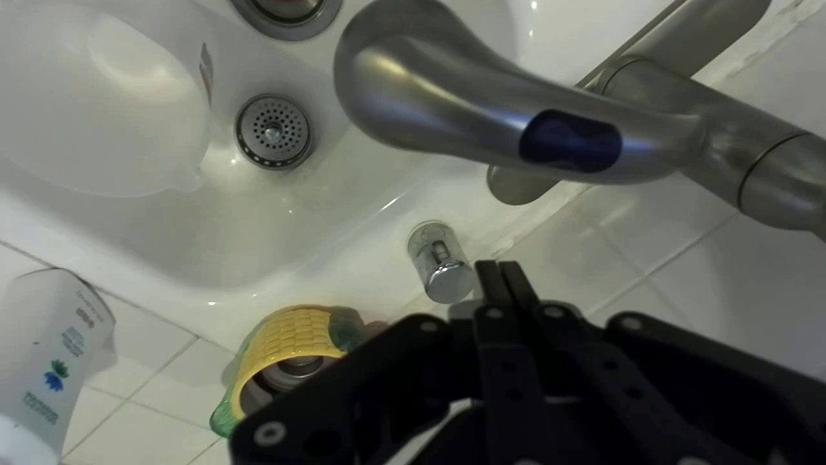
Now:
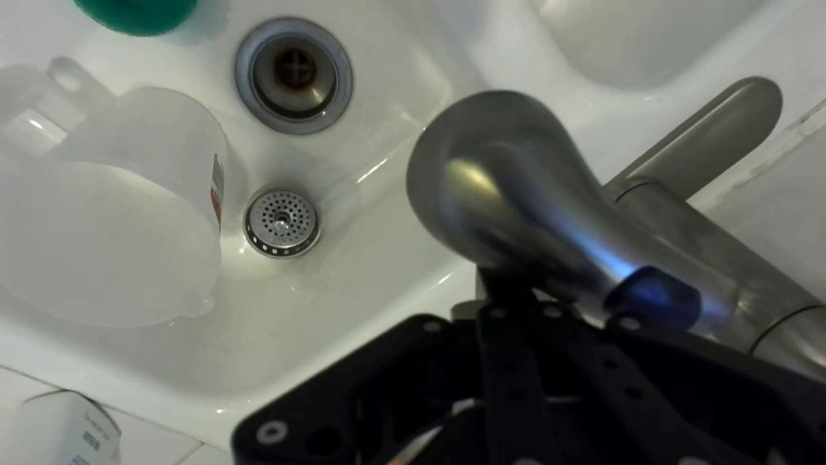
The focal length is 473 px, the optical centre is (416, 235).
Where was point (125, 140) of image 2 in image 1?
[111, 2]
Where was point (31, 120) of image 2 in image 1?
out of view
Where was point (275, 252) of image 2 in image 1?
[267, 163]
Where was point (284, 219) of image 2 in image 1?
[276, 130]
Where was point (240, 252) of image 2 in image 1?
[232, 163]
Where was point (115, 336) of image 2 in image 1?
[107, 219]
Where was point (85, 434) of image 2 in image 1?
[78, 310]
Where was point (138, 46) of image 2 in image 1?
out of view
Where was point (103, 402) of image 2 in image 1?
[96, 285]
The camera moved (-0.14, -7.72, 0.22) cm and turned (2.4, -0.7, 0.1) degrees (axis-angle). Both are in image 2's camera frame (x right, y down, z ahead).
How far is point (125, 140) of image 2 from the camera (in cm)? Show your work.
Match in image 1: (111, 2)
Lens distortion: small
Without the rotation = (111, 2) rotated by (-2.4, 0.7, -0.1) degrees = (124, 28)
Parallax in y = 28 - 140 = -112 px
Pixels from centre = 28 - 235 = -207 px
Depth = (focal length * move down - pixels from centre * move ahead) / parallax = (473 * (-7.72) - (-207) * 0.22) / (-112) = (-3651.56 - (-45.54)) / (-112) = -3606.02 / (-112) = 32.2 cm
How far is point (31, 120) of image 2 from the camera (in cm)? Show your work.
Match in image 1: out of view, so can't triangulate
Depth ≈ 31.6 cm
